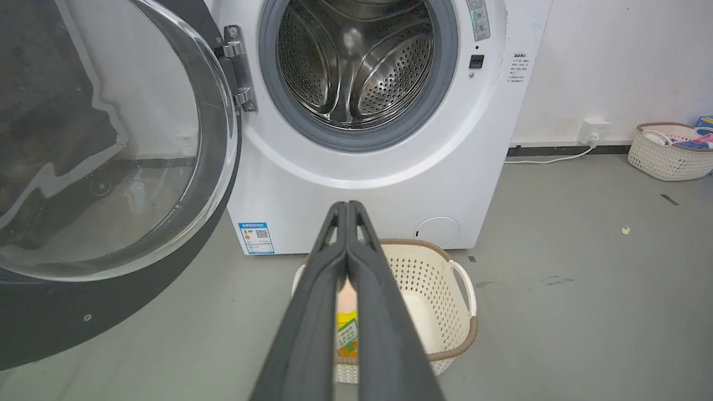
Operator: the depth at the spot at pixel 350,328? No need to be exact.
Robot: Approx. 44 cm
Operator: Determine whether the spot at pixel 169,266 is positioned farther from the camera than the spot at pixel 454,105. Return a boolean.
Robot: False
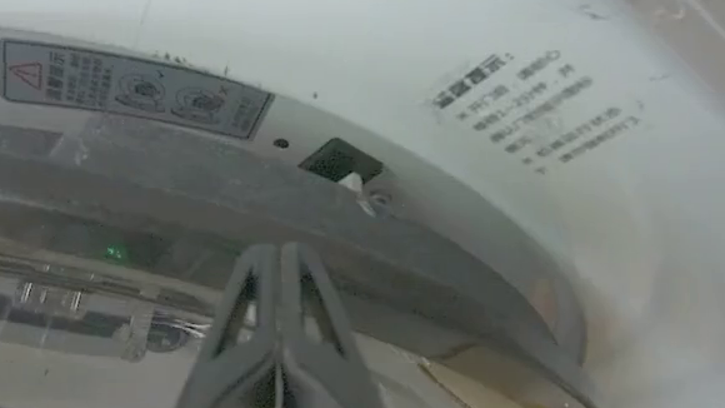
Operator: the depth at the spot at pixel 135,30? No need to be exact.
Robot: Approx. 13 cm
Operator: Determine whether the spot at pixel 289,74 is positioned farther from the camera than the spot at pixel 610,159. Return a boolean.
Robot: False
